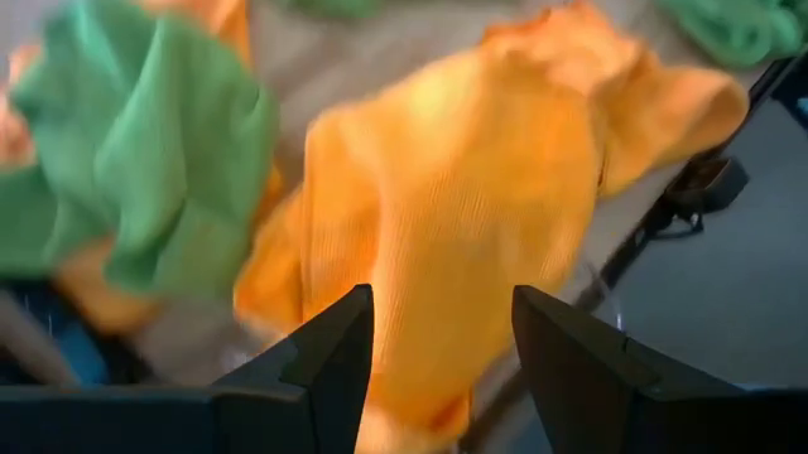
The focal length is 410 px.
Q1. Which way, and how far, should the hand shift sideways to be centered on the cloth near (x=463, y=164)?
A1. 1.8 cm to the right

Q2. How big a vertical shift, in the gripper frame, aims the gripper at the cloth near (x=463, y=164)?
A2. 1.6 cm up

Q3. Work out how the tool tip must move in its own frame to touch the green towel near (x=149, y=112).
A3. 17.2 cm to the left; 3.8 cm up; 16.6 cm forward

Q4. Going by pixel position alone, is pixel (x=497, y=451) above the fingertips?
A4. no

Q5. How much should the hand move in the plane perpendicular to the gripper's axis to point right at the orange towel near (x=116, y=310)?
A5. 21.5 cm to the left; 9.4 cm down

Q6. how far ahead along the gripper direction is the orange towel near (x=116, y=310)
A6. 15.1 cm

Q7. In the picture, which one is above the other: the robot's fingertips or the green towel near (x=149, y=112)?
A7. the green towel near (x=149, y=112)

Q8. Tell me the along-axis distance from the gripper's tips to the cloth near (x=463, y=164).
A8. 11.2 cm

